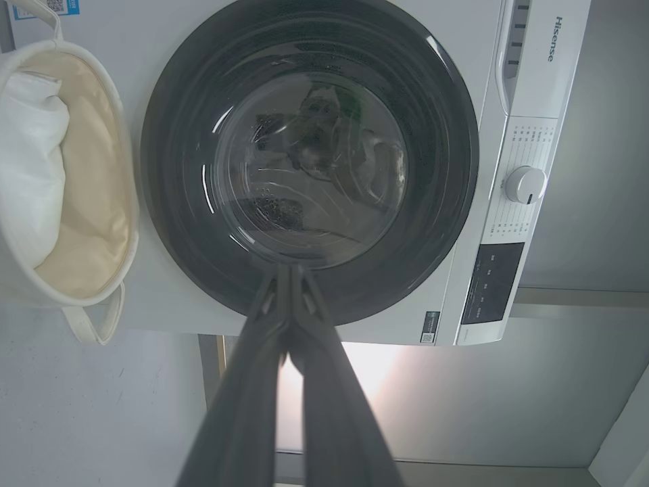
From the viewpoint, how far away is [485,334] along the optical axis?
23.64 inches

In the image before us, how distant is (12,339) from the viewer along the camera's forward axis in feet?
1.72

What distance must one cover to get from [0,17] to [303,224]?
1.607 feet

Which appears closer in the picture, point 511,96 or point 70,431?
point 511,96

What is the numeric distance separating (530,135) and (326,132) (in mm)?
281

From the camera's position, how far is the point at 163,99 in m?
0.43

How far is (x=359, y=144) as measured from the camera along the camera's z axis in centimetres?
52.0

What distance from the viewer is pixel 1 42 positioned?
35.9 cm

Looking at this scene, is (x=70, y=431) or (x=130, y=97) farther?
(x=70, y=431)

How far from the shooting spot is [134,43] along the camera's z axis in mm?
433

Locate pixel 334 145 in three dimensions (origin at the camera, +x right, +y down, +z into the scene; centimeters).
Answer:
(1.4, -15.4, 52.5)

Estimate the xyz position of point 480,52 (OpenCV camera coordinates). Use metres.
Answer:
(0.202, -0.248, 0.439)

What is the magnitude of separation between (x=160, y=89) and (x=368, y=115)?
0.30 m

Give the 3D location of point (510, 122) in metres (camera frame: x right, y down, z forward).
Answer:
(0.253, -0.165, 0.470)

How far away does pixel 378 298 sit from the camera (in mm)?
546

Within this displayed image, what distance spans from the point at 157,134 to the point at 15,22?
21.8 centimetres

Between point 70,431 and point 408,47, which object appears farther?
point 70,431

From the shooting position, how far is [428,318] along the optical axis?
0.59 meters

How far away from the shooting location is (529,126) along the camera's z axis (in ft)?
1.52

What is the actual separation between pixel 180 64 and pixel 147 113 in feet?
0.27

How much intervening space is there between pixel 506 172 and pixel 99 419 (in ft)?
3.46
